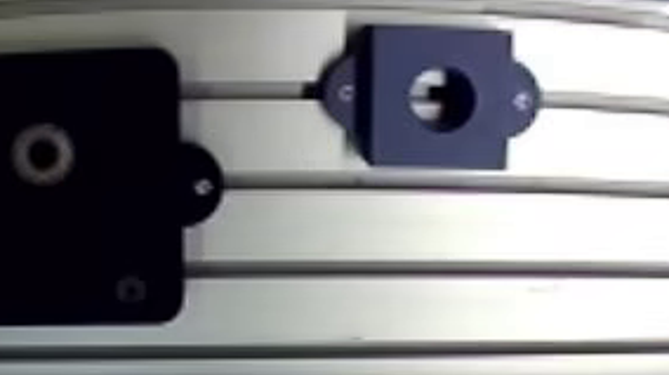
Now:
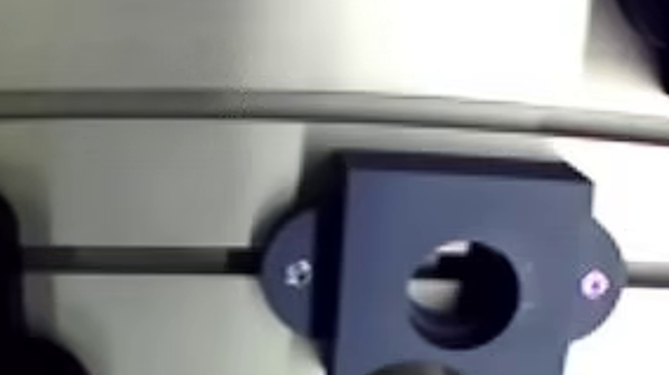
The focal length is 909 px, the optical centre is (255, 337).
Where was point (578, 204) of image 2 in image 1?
[504, 48]
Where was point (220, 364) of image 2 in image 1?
[301, 157]
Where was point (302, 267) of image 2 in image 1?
[348, 88]
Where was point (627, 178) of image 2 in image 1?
[538, 40]
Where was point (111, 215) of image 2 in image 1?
[235, 65]
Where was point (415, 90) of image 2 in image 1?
out of view
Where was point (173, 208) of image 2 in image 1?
[271, 60]
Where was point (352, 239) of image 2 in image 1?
[376, 65]
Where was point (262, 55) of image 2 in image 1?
out of view
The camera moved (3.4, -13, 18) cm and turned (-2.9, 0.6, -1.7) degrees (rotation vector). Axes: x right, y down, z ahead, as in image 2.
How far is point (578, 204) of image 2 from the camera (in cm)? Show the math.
Same point in image 1: (504, 48)
Lens distortion: too large to triangulate
Depth ≈ 25.3 cm
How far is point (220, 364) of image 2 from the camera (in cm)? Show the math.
Same point in image 1: (301, 157)
Lens distortion: small
Corrected for the turn = (301, 157) rotated by (2.9, -0.6, 1.7) degrees = (298, 110)
Disparity in y = 110 − 364 = -254 px
Pixels from centre = 110 − 337 = -227 px
Depth = (focal length × move down − pixels from centre × move ahead) / disparity = (909 × (-13) − (-227) × 18) / (-254) = (-11817 − (-4086)) / (-254) = -7731 / (-254) = 30.4 cm
